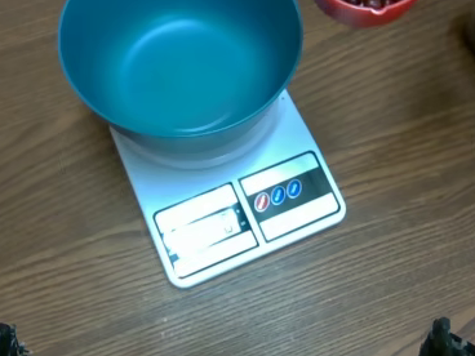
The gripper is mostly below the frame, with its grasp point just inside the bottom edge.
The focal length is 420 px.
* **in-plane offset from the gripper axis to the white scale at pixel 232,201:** 7 millimeters to the right, then 74 millimeters down
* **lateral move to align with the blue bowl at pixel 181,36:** 36 millimeters to the left
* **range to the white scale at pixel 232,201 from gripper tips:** 238 millimeters
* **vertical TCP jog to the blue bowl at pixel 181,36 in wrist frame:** 42 millimeters up
